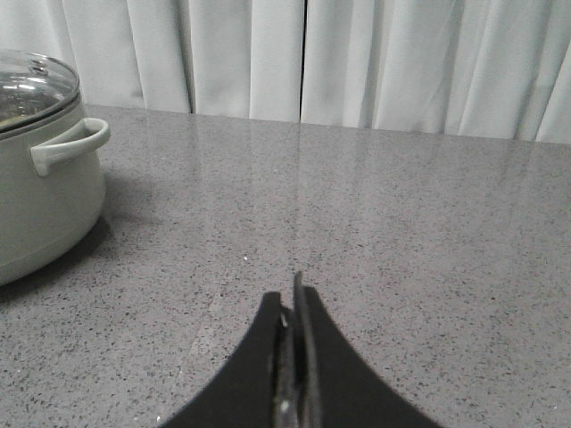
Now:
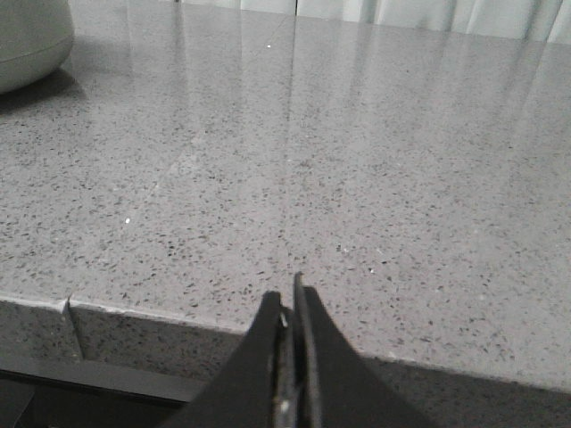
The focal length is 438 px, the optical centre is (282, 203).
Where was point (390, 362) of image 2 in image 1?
out of view
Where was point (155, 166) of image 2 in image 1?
[179, 345]
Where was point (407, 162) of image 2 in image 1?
[399, 324]
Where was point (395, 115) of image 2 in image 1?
[389, 259]
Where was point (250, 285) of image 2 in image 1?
out of view
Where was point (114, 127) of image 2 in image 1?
[142, 296]
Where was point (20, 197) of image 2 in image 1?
[68, 393]
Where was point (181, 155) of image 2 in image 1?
[201, 329]
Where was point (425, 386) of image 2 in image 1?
out of view
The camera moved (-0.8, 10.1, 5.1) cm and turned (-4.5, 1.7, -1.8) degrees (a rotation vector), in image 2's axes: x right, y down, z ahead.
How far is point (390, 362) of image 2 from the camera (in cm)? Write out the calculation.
Match in image 1: out of view, so can't triangulate
Depth: about 17.3 cm
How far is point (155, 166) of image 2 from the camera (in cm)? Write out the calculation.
Match in image 1: (179, 345)
Lens distortion: small
With the camera's turn undone = (179, 345) rotated by (4.5, -1.7, 1.8) degrees = (164, 305)
Parallax in y = 305 - 166 = 139 px
Pixels from centre = 305 - 203 = 102 px
Depth = (focal length * move down - pixels from centre * move ahead) / parallax = (438 * 10.1 - 102 * 5.1) / 139 = (4423.8 - 520.2) / 139 = 3903.6 / 139 = 28.1 cm
